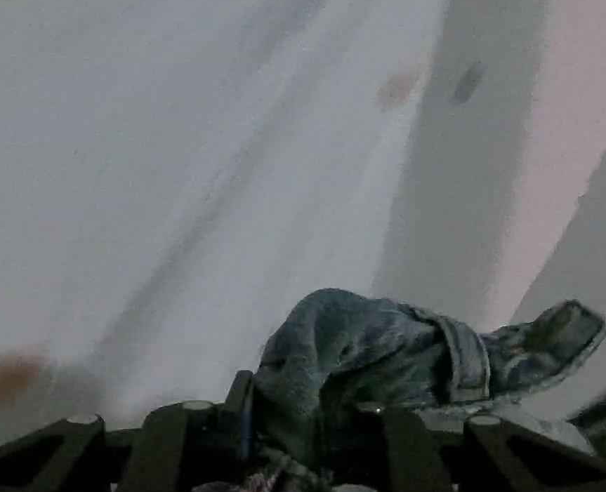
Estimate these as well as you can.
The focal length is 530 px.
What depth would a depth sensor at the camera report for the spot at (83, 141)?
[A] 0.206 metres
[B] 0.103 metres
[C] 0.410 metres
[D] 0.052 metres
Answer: [C] 0.410 metres
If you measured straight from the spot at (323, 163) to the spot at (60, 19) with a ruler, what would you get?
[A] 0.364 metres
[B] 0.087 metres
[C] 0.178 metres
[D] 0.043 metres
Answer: [A] 0.364 metres
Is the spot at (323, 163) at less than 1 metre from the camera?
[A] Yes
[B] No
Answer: [A] Yes
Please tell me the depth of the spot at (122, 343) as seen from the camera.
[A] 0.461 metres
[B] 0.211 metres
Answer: [A] 0.461 metres
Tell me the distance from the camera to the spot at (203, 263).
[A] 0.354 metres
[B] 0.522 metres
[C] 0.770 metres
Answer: [B] 0.522 metres
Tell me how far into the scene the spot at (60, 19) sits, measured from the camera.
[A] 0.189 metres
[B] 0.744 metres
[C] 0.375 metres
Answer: [C] 0.375 metres
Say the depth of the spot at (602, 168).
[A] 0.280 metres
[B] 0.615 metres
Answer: [B] 0.615 metres
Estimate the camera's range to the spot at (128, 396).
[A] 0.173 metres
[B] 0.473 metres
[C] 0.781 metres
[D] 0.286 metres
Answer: [B] 0.473 metres
